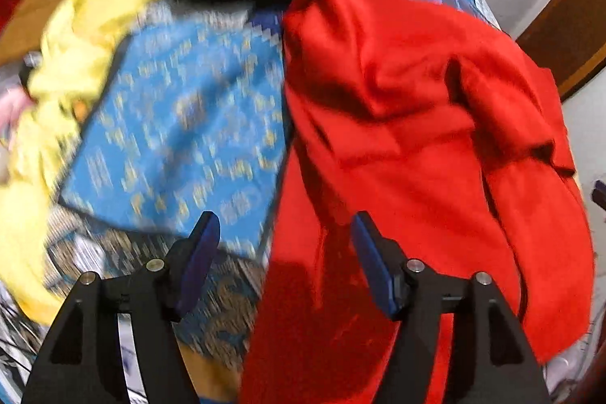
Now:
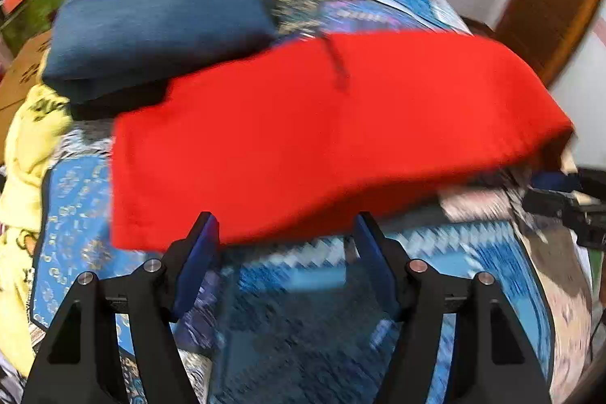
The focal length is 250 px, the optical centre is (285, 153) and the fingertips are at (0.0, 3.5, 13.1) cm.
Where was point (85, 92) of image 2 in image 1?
out of view
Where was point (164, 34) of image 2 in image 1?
out of view
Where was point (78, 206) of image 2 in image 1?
[171, 64]
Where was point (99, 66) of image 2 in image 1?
out of view
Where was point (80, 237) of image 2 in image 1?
[170, 94]
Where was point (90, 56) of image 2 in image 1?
out of view
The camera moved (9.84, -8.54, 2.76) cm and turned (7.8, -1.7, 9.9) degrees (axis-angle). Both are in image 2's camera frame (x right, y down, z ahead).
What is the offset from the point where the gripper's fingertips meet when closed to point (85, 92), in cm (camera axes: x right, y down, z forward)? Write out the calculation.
Same point in image 1: out of view, so can't triangulate
Estimated depth ≈ 18.4 cm
Right of the camera ≈ -20.0 cm
Down from the camera ≈ -6.1 cm
Offset = (right, down, depth) - fingertips = (-20.0, -6.1, 18.4) - (0.0, 3.5, 13.1) = (-20.0, -9.6, 5.3) cm
Between the fingers? no
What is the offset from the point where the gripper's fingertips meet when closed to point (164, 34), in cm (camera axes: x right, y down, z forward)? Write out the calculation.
Same point in image 1: out of view, so can't triangulate
Estimated depth ≈ 17.6 cm
Right of the camera ≈ -10.3 cm
Down from the camera ≈ -10.0 cm
Offset = (right, down, depth) - fingertips = (-10.3, -10.0, 17.6) - (0.0, 3.5, 13.1) = (-10.3, -13.5, 4.5) cm
Between the fingers? no
